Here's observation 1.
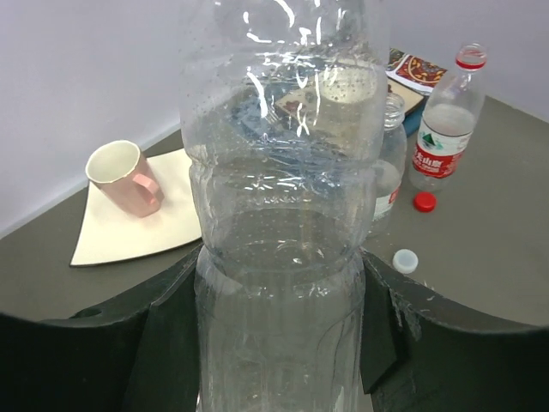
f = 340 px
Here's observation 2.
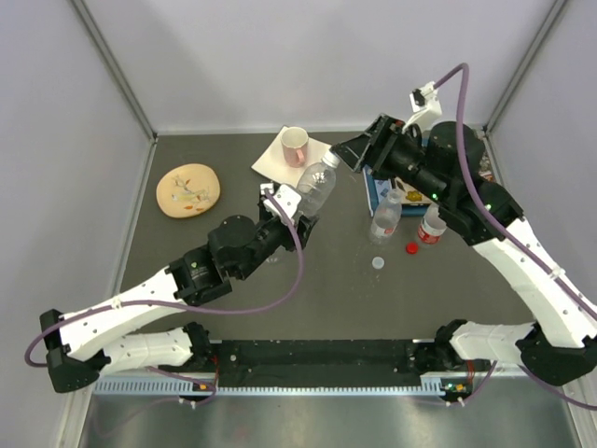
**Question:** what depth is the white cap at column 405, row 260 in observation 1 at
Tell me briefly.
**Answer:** Depth: 0.463 meters.

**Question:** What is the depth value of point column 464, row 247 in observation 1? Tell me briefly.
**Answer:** Maybe 0.470 meters.

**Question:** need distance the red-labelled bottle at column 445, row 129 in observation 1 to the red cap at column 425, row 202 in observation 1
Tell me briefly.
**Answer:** Just about 0.126 meters.

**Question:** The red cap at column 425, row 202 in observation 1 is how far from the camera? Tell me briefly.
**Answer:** 0.507 meters.

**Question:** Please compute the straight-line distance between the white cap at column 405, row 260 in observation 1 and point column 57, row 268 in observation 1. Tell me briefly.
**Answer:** 0.538 meters or so.

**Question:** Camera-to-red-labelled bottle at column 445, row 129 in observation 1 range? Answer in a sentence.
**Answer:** Its depth is about 0.421 meters.

